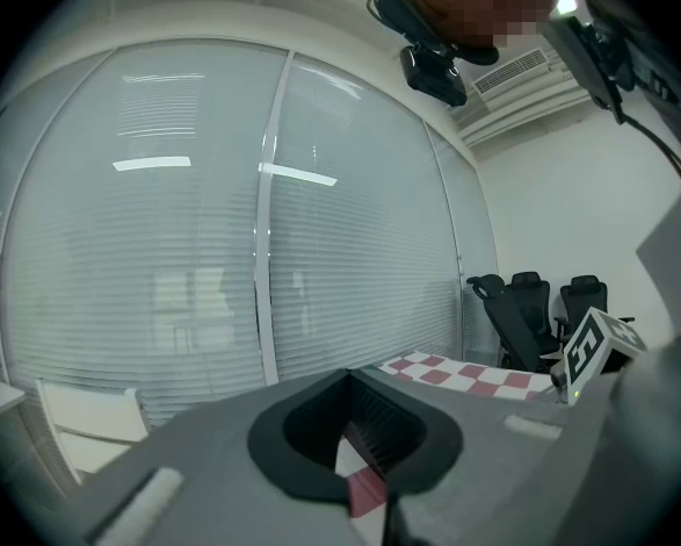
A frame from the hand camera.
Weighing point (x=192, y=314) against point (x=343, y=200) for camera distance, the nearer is point (x=192, y=314).
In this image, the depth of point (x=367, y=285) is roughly 58.7 centimetres.
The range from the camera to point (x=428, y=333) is 73.0 centimetres.
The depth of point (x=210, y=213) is 37.6 centimetres.
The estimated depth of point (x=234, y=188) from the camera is 41.1 centimetres.
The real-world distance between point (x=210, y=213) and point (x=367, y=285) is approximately 50.7 centimetres.
